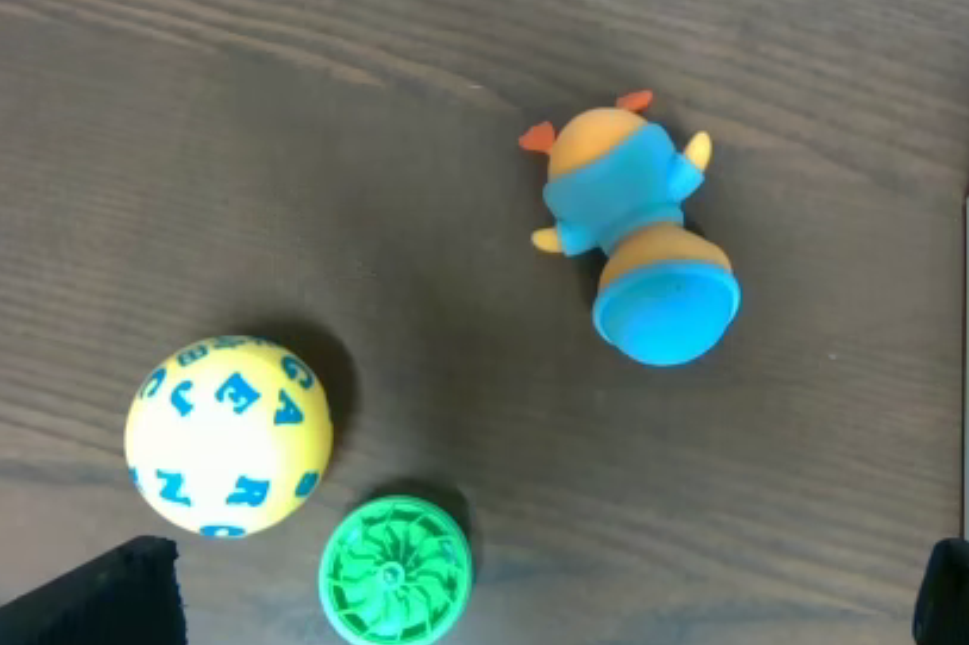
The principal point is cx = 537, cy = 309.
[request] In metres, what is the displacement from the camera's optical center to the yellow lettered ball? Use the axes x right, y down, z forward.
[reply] [-0.094, 0.035, 0.235]
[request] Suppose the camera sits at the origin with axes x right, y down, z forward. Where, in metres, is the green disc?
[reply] [-0.049, 0.091, 0.259]
